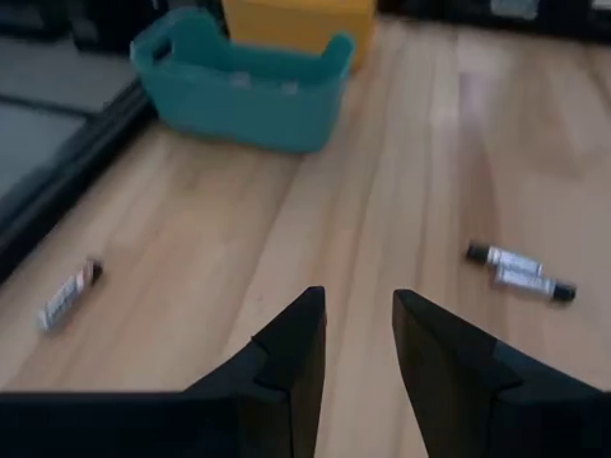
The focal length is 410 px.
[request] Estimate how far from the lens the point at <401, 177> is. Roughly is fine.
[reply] approx. 12 inches
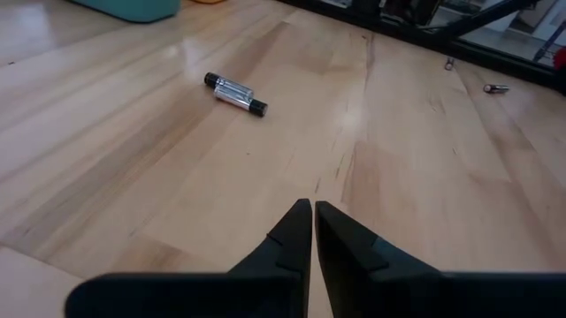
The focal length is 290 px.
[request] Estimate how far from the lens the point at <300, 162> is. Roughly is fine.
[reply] approx. 8 inches
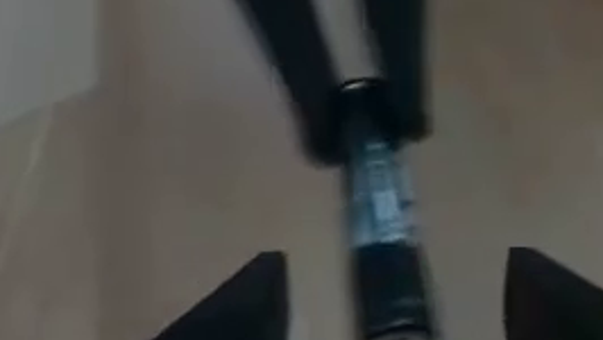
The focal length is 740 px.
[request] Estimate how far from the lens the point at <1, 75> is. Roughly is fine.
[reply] approx. 9 inches
